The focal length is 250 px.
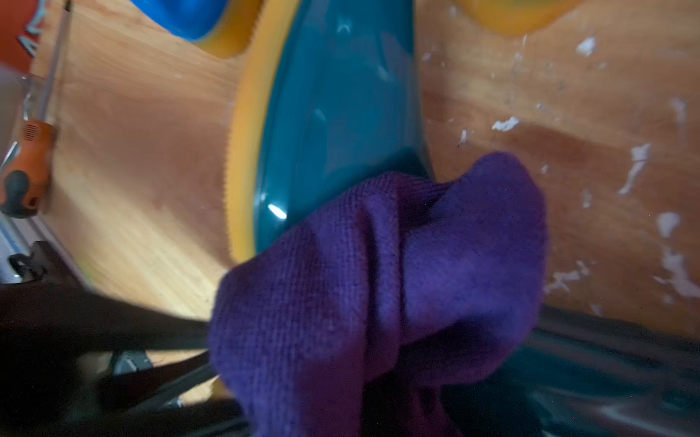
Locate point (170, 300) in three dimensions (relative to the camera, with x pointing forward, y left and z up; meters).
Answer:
(0.215, 0.153, -0.069)

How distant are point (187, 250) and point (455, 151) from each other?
217 mm

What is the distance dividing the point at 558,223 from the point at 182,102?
287 millimetres

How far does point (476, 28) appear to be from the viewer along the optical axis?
13.3 centimetres

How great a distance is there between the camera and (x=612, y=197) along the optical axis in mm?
109

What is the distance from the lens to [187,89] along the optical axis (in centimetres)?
22.0

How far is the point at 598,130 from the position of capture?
0.112m

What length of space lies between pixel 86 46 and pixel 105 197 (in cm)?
18.1

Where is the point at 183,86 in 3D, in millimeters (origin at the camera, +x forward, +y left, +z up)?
(222, 146, 110)

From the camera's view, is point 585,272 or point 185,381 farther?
point 585,272

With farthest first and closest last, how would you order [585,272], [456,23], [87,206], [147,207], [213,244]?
[87,206] → [147,207] → [213,244] → [456,23] → [585,272]

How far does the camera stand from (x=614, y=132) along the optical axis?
11.0 centimetres

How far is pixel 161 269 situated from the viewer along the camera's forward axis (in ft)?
0.727

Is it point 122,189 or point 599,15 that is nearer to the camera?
point 599,15

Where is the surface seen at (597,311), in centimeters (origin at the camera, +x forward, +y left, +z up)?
(10.9, -11.3, -4.0)

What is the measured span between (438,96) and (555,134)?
0.194 feet

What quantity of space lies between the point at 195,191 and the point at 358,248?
0.650ft

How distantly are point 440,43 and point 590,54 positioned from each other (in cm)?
6.9

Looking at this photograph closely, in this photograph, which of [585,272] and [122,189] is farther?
[122,189]

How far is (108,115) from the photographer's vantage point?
0.871 feet

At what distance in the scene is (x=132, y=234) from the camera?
0.240 meters

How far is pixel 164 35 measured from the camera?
236 millimetres

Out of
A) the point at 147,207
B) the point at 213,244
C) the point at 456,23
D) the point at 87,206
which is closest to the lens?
the point at 456,23
